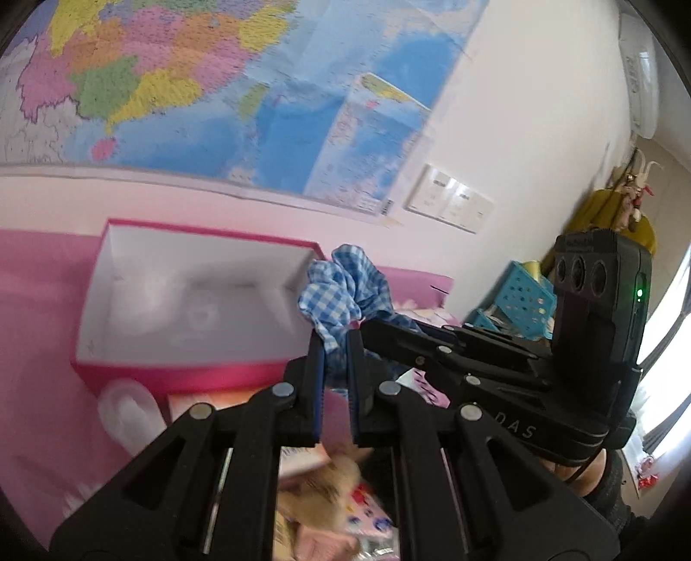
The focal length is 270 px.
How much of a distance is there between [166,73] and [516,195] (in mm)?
723

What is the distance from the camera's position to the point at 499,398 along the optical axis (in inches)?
3.34

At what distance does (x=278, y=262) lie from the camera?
1.195 feet

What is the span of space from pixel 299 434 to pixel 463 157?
0.478m

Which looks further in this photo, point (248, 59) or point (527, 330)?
point (527, 330)

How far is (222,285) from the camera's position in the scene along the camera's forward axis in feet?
1.140

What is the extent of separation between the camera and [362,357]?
9.7cm

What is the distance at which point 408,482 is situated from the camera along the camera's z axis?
0.044 metres

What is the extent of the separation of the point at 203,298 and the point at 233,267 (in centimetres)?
5.9

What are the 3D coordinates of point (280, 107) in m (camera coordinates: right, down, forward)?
(-0.062, -0.186, 0.256)

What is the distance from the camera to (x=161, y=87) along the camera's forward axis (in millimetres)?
183

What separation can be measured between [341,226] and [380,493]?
363 millimetres

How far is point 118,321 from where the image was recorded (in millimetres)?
231

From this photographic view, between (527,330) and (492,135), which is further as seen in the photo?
(527,330)

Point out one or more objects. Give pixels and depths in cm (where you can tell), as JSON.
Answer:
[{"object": "teal perforated basket", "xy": [518, 297], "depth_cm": 73.2}, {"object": "open pink box", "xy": [103, 353]}, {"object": "blue-and-white gingham scrunchie", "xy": [340, 281], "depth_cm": 13.9}]

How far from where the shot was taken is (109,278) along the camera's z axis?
0.754ft

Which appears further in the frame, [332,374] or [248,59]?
[248,59]

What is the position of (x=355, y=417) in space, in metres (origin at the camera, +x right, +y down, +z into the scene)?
(0.006, 0.044, 0.072)
